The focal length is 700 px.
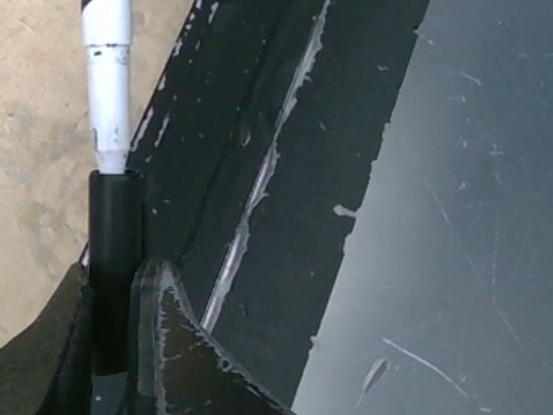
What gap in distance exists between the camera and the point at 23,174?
0.303 metres

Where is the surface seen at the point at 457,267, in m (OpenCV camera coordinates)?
(0.084, 0.028, 0.354)

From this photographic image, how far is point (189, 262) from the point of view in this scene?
31.7 cm

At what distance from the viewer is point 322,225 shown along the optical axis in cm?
33.7

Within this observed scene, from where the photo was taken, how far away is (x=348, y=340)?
0.331 metres

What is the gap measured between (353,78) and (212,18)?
77 millimetres

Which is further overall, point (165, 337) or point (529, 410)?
point (529, 410)

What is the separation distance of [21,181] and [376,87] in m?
0.179

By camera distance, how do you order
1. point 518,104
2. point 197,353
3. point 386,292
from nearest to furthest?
point 197,353 < point 386,292 < point 518,104

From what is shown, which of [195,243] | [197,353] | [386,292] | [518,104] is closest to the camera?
[197,353]

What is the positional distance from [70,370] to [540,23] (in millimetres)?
366

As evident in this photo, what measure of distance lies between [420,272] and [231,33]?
146mm

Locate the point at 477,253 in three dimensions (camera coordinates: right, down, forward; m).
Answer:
(0.095, 0.021, 0.359)

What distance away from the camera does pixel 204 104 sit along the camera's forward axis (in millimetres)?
333

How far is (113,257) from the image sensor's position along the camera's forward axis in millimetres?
137

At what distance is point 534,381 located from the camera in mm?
356

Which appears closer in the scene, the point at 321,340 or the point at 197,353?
the point at 197,353

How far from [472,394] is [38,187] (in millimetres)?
221

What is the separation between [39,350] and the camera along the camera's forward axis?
0.094 metres

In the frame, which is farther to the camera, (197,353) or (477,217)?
(477,217)

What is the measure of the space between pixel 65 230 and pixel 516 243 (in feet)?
0.717

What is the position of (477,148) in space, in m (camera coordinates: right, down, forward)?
(0.099, -0.030, 0.369)

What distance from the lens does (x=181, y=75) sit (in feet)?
1.090
